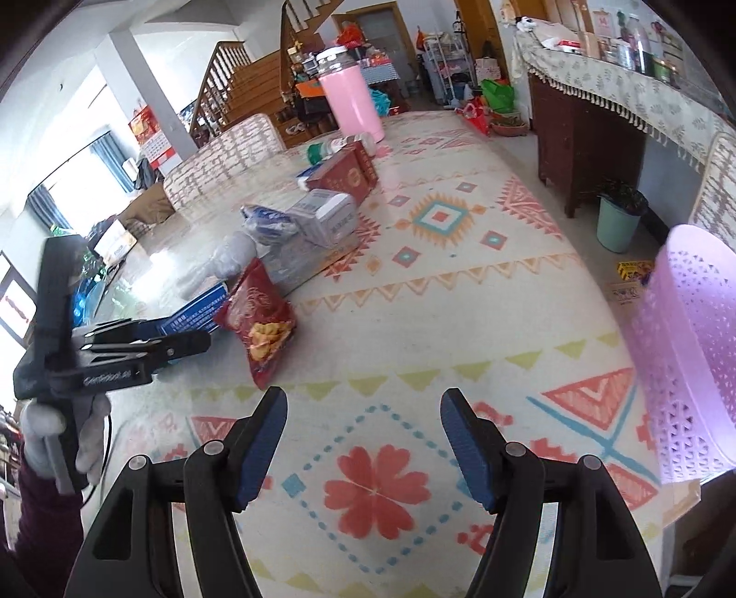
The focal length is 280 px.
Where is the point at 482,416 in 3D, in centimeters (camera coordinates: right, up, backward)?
(6.1, -5.1, -12.9)

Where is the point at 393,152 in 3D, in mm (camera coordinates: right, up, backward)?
(44, 238, -359)

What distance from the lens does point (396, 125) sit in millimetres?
450

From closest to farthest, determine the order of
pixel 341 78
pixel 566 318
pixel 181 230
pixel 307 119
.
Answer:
pixel 566 318 → pixel 341 78 → pixel 181 230 → pixel 307 119

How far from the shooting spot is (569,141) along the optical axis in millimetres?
840

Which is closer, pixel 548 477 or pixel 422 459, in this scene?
pixel 548 477

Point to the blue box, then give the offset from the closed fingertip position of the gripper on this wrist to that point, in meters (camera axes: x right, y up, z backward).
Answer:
(198, 315), offset (-0.139, 0.038, -0.081)

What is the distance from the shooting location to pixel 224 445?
7.2 cm

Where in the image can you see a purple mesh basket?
(695,349)

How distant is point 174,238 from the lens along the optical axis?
0.510m

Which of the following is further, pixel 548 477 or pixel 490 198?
pixel 490 198

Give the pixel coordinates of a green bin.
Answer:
[617,226]

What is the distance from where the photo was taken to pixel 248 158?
64.3 cm

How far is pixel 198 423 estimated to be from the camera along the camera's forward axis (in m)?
0.185

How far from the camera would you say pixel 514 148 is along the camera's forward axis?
5.632ft

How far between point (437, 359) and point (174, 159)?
3.124 m

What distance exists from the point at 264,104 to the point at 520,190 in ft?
12.716

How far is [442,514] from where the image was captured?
10.6 centimetres

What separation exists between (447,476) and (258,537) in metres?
0.115

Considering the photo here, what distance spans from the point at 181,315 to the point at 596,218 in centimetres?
173.0
